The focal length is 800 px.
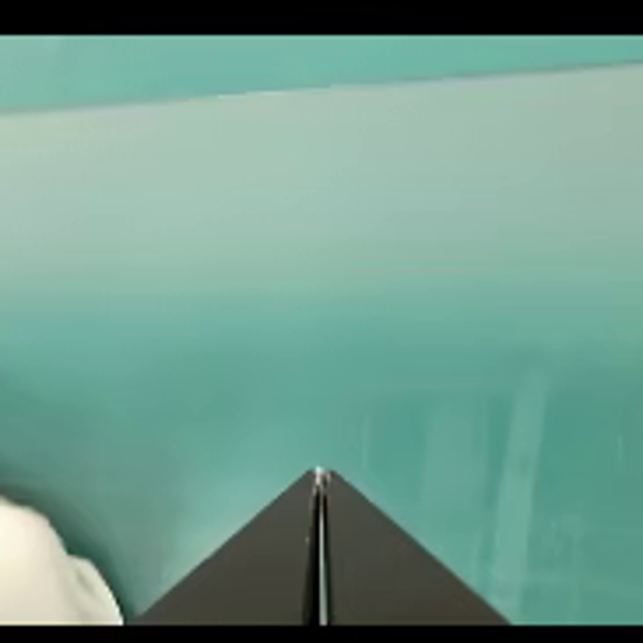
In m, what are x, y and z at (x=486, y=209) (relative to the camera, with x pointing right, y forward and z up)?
(0.109, 0.544, 0.074)

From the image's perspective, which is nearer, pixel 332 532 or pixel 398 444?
pixel 332 532

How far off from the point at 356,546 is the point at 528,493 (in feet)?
1.145

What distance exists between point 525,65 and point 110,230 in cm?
32.2

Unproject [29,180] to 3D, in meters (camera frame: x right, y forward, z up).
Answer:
(-0.237, 0.653, 0.114)

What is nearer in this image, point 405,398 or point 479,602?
point 479,602

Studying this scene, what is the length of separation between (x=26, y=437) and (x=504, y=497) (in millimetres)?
318

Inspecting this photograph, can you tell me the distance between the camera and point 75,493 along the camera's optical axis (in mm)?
513

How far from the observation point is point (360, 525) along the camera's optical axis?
134 millimetres

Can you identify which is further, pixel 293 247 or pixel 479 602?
pixel 293 247

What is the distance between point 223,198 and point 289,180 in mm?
51

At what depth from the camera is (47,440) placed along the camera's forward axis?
21.11 inches

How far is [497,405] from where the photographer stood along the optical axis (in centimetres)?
47.9

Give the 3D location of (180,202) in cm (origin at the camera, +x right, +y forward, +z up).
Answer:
(-10.6, 60.7, 9.0)

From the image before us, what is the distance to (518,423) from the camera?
471 mm

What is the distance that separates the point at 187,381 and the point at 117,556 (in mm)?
122

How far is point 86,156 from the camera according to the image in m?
0.650

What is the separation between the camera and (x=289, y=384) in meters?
0.516

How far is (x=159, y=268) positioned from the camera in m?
0.584

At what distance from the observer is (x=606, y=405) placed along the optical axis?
0.464 meters

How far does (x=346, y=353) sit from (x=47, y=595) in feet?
0.774
